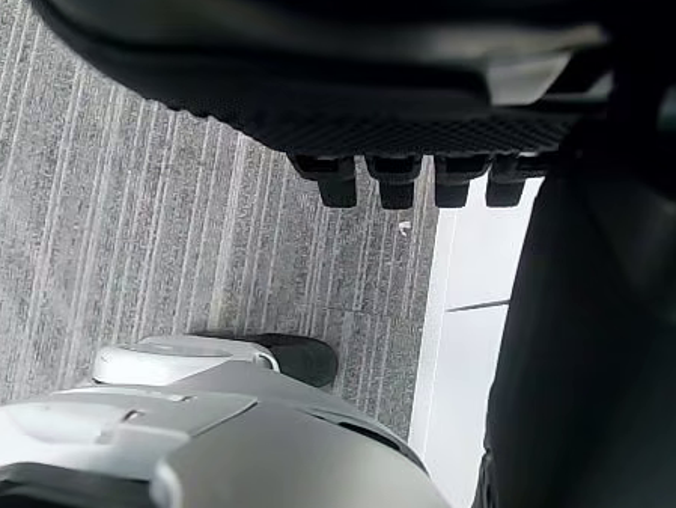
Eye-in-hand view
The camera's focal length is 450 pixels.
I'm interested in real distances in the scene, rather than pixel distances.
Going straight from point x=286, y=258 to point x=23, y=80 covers 38.7 centimeters.
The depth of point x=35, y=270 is 61.5 centimeters.
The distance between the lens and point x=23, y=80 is 64.4 centimeters.
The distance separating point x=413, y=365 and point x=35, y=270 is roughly 48.7 centimeters.
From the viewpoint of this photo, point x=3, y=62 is 64.6 centimeters away.
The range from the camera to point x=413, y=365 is 61.4 centimeters.
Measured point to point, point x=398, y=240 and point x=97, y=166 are 39.4 centimeters apart.
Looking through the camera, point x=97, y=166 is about 63.4 centimeters away.
